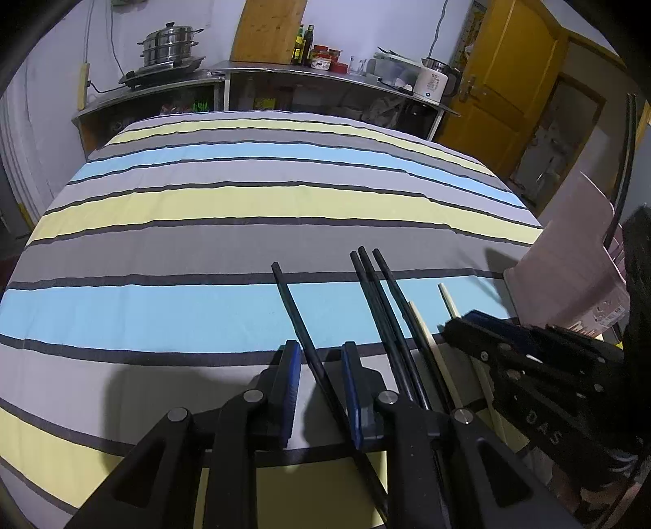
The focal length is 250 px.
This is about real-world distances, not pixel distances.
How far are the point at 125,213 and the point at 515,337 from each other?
299 millimetres

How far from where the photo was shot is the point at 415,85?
0.859 meters

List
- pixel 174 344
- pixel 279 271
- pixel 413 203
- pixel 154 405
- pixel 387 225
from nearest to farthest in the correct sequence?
pixel 154 405, pixel 174 344, pixel 279 271, pixel 387 225, pixel 413 203

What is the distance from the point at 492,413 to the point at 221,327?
0.176 m

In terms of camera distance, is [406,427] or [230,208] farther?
[230,208]

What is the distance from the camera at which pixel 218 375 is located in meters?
0.111

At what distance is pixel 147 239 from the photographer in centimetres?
14.7

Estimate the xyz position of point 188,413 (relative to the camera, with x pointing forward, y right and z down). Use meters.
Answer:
(0.067, -0.044, 0.043)

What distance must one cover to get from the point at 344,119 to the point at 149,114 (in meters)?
1.001

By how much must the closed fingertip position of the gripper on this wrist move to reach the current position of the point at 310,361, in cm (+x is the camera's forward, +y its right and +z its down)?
(-0.5, -0.6, 0.5)

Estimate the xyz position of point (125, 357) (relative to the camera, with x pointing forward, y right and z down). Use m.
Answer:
(0.101, -0.107, 0.040)

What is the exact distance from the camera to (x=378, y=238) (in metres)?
0.190

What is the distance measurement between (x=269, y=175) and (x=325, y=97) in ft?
4.157

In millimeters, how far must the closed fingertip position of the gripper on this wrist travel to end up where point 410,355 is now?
53

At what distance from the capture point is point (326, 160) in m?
0.254

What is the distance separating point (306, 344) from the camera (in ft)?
0.427

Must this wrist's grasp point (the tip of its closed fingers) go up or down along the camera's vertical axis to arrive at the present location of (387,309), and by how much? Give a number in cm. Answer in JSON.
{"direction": "up", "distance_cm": 1.9}

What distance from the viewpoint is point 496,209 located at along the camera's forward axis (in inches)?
11.85

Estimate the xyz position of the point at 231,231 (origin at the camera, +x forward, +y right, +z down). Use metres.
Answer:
(0.166, -0.064, -0.037)

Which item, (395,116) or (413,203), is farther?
(395,116)

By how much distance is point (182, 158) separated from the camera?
217 millimetres

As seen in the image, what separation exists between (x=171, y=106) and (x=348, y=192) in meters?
1.078

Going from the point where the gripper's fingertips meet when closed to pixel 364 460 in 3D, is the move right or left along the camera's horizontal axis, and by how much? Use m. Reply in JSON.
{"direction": "right", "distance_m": 0.021}

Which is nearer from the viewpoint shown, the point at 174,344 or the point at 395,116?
the point at 174,344

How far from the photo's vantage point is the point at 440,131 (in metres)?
1.114

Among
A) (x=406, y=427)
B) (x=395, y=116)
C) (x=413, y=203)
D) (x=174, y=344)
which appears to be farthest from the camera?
(x=395, y=116)

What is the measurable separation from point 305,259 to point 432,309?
0.093 metres
